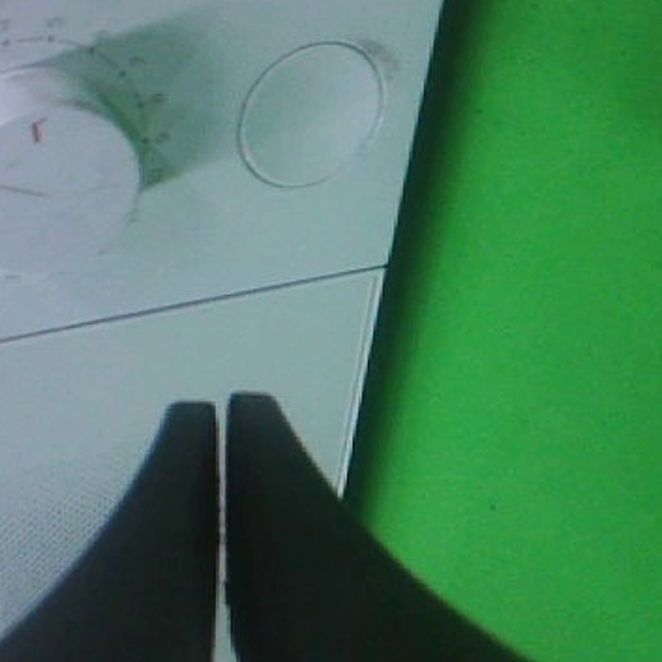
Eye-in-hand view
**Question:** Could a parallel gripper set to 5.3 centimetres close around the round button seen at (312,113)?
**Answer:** Yep

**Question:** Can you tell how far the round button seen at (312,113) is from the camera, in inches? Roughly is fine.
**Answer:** Around 8 inches.

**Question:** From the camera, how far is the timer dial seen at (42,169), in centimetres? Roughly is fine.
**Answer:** It's roughly 17 centimetres from the lens.

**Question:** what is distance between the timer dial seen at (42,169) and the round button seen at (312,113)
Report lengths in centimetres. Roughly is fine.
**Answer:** The distance is about 6 centimetres.

